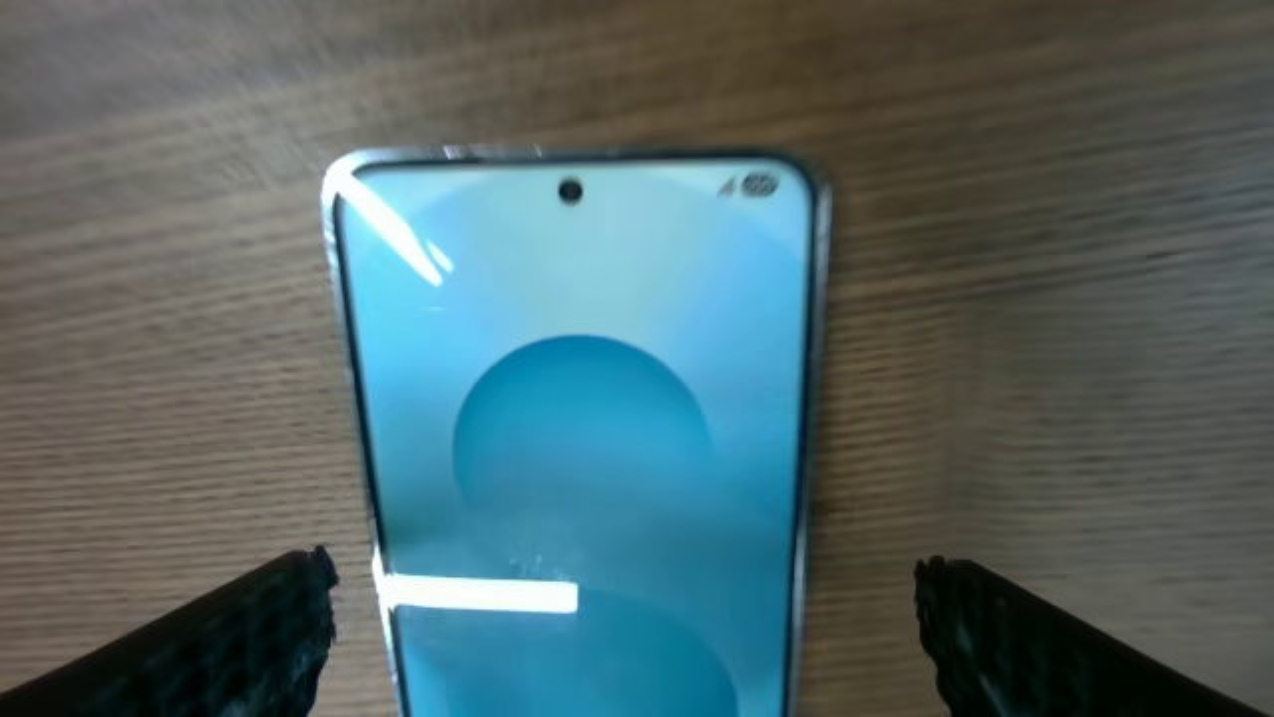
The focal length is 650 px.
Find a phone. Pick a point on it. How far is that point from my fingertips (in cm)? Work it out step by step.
Where the fingertips would meet: pixel (631, 588), depth ≈ 9.5 cm
Phone: pixel (582, 289), depth ≈ 9.5 cm
Ahead = object depth - fingertip depth = 9.5 - 9.5 = 0.0 cm
Right of the fingertips ≈ -0.7 cm
Down from the fingertips ≈ -4.4 cm
Distance = sqrt(ahead^2 + right^2 + down^2) = sqrt(0.0^2 + (-0.7)^2 + (-4.4)^2) = 4.5 cm
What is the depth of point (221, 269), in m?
0.103
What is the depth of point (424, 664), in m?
0.115
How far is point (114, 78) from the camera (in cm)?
9.6
